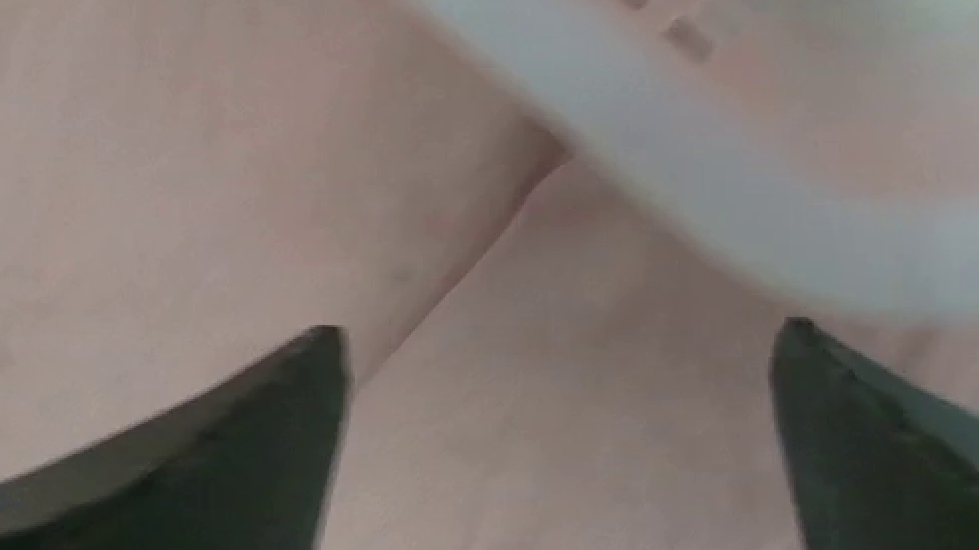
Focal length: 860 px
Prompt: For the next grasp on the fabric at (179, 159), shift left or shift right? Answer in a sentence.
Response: The lateral correction needed for the fabric at (179, 159) is to the left.

